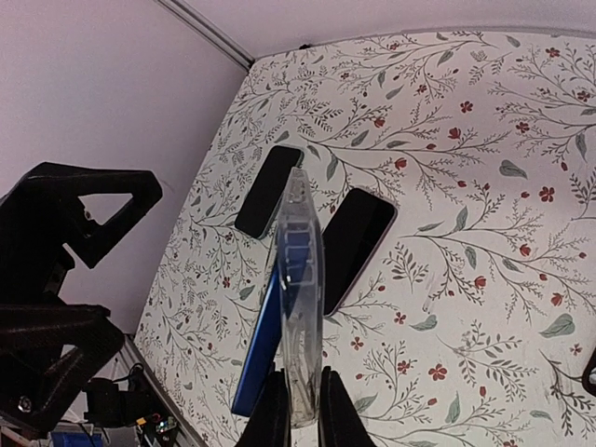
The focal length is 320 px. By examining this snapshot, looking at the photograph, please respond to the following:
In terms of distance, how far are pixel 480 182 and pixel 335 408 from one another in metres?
0.30

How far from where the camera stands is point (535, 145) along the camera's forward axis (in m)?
0.26

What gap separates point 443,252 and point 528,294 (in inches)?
3.78

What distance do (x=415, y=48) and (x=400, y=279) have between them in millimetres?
329

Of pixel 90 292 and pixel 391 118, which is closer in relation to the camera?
pixel 391 118

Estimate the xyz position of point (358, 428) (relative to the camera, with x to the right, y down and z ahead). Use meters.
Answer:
(0.013, 0.047, 0.061)

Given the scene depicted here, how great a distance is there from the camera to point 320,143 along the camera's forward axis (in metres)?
0.45

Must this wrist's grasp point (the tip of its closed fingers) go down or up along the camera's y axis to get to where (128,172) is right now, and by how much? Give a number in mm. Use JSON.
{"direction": "up", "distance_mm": 75}

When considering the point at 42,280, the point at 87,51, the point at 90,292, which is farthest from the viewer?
the point at 90,292

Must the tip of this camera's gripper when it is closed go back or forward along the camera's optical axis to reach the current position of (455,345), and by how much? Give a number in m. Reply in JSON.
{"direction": "forward", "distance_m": 0.162}

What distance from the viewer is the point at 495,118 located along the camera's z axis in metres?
0.29

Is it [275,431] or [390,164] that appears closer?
[275,431]

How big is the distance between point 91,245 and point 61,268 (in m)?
0.03

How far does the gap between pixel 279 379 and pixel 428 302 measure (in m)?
0.24

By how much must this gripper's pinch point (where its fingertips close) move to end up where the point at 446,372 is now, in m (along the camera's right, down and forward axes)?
(0.135, 0.088, 0.158)

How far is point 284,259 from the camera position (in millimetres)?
75

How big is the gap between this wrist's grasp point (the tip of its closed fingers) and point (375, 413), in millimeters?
243

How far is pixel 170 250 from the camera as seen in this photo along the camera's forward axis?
24.20 inches

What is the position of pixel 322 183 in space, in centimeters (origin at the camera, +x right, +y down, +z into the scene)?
(3.1, -5.0, 42.1)

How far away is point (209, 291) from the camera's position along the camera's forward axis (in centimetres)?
49.4

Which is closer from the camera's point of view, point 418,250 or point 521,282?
point 521,282

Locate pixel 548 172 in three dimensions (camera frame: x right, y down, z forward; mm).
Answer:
(246, -48, 244)

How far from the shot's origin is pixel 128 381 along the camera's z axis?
55.8 cm

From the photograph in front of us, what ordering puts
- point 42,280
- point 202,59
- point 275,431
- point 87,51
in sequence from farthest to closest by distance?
point 202,59, point 87,51, point 42,280, point 275,431

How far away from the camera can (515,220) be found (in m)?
0.26

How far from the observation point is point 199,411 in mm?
422

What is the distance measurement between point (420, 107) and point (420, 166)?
0.279ft
